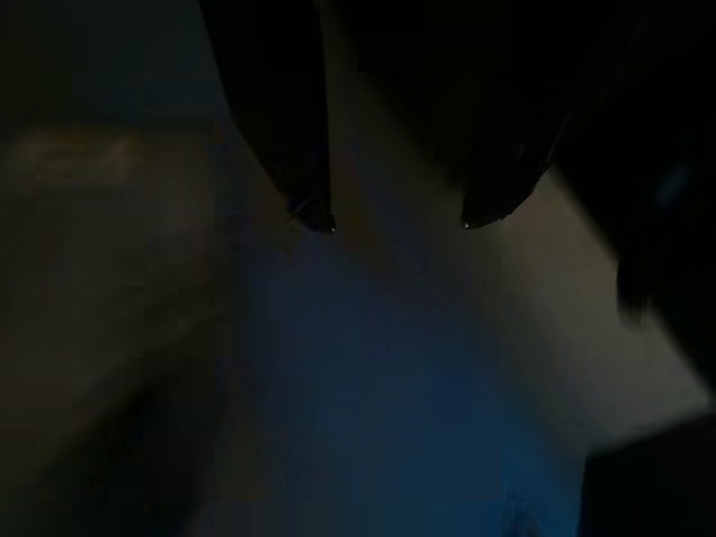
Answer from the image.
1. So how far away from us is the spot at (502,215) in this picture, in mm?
About 102 mm.
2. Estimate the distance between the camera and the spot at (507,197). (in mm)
94 mm, roughly.
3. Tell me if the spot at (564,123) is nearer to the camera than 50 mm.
No.
